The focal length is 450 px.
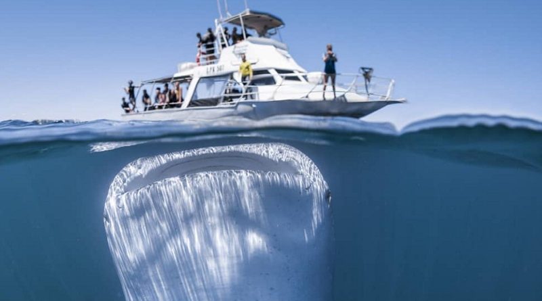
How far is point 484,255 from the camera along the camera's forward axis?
23594 mm

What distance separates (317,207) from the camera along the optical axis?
2924 millimetres

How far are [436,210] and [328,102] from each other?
16593mm

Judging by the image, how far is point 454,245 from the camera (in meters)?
25.2

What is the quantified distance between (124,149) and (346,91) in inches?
196

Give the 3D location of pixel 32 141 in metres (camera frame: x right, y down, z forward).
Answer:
(-4.74, -0.19, 8.91)

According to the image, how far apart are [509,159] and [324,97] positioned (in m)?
7.04

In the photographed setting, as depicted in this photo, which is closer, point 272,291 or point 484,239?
point 272,291

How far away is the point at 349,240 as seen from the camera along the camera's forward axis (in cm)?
1541

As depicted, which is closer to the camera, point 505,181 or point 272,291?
point 272,291

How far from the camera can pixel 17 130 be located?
809 cm

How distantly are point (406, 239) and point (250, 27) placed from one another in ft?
53.6

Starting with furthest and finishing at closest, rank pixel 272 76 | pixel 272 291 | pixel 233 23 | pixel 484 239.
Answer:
pixel 484 239 > pixel 233 23 > pixel 272 76 > pixel 272 291

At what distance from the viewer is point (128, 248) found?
273 centimetres

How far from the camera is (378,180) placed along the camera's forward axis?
16.3 m

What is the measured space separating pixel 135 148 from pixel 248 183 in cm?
752

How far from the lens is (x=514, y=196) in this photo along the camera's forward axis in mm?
19641

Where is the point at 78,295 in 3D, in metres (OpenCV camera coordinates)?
(-6.96, 5.24, 16.22)

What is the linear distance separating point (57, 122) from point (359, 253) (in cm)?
1108

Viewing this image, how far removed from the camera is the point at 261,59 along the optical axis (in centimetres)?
1351

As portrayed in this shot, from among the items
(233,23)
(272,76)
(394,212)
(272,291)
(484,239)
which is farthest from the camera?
(484,239)

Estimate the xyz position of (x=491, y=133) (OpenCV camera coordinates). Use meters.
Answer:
(4.75, -0.37, 9.68)

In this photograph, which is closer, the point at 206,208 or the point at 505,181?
the point at 206,208
